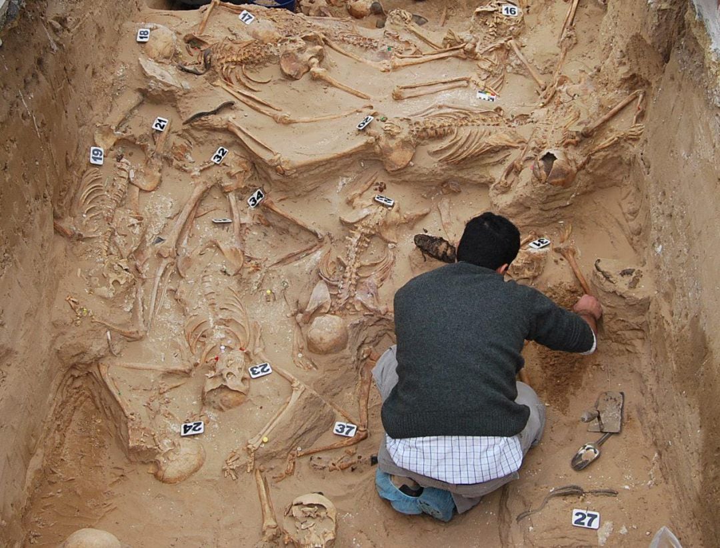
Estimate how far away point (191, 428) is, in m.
4.824
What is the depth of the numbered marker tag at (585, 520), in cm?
396.7
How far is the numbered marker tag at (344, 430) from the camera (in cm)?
494.5
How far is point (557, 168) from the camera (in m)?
5.004
